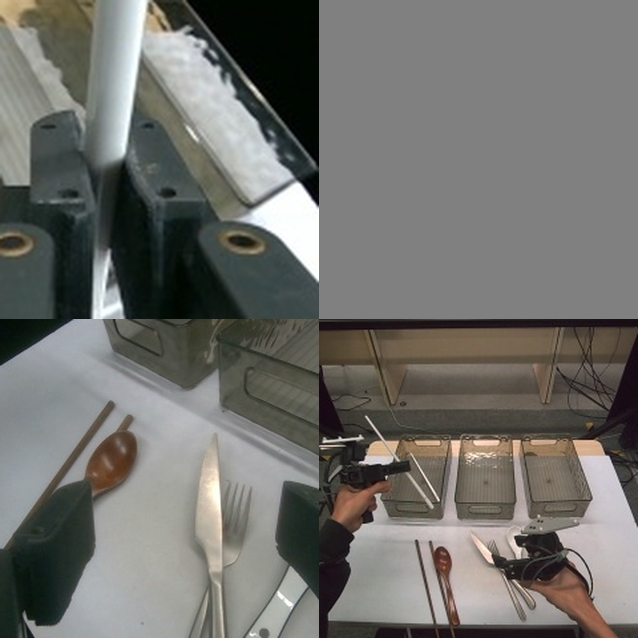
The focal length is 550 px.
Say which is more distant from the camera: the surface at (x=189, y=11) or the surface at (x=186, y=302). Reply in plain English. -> As for the surface at (x=189, y=11) and the surface at (x=186, y=302), the farther away is the surface at (x=189, y=11).
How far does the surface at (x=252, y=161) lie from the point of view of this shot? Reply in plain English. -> The image puts the surface at (x=252, y=161) at a depth of 55.9cm.
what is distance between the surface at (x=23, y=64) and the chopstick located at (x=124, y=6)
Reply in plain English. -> Measured in 3D, the distance from the surface at (x=23, y=64) to the chopstick located at (x=124, y=6) is 39.2cm.
